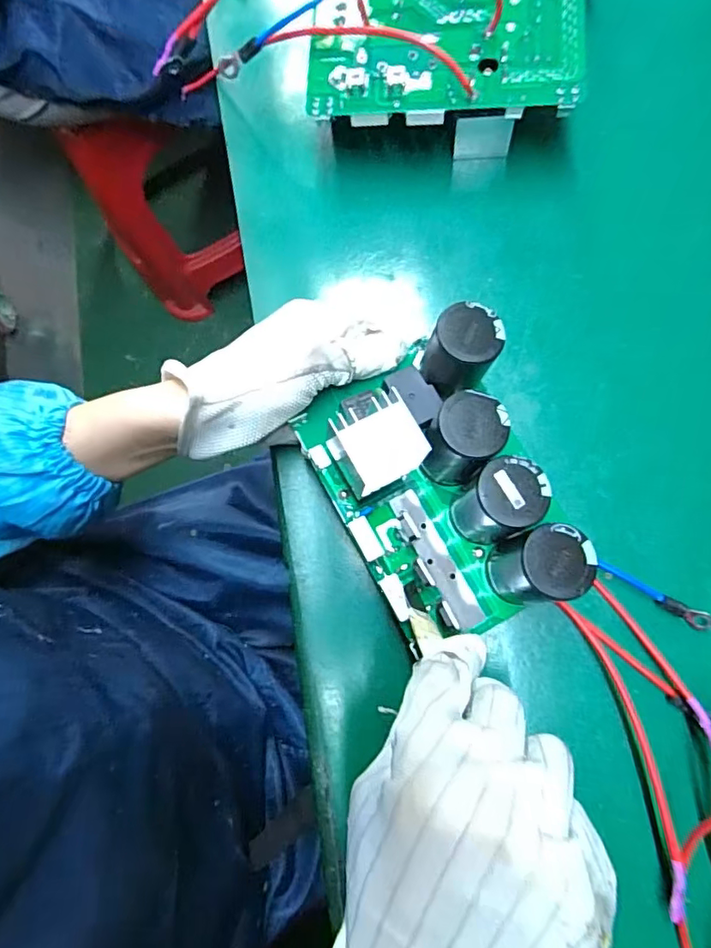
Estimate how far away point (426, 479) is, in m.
0.249
